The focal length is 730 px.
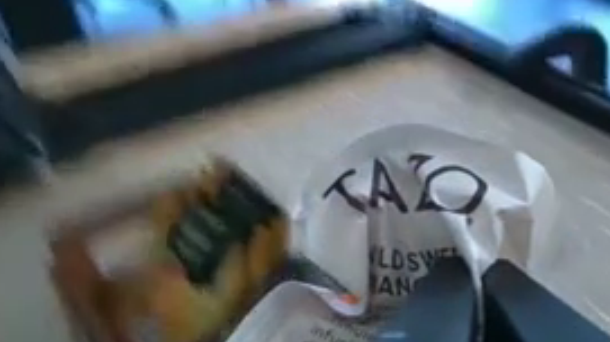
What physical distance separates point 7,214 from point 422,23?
34.8 centimetres

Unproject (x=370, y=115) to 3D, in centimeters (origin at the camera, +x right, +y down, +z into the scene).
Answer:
(4.9, -4.0, 52.9)

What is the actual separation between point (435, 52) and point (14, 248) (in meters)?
0.350

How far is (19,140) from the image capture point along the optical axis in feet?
1.632

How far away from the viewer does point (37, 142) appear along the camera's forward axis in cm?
51.0

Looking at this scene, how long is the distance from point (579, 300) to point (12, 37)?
25.77 inches

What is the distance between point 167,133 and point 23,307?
0.584ft

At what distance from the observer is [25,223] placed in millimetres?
465

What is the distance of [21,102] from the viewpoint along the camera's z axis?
529mm

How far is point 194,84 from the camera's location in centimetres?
57.8

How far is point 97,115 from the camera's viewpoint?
0.550 metres

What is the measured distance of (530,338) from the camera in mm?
75

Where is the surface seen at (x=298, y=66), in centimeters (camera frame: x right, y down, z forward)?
(-0.3, -8.2, 58.3)

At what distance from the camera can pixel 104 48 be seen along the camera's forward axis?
2.208ft

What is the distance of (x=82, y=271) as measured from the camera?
34.2 centimetres

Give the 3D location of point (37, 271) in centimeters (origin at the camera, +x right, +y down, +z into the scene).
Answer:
(-14.2, 5.4, 42.3)

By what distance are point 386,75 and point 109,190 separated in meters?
0.230
